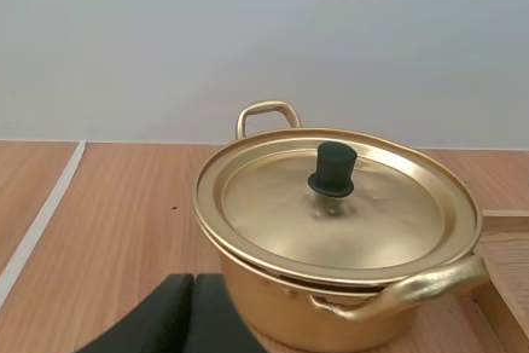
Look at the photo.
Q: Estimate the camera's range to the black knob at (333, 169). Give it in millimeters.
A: Approx. 269mm
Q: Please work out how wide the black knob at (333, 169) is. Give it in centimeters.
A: Approx. 2.1cm
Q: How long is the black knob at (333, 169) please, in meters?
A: Approx. 0.031m
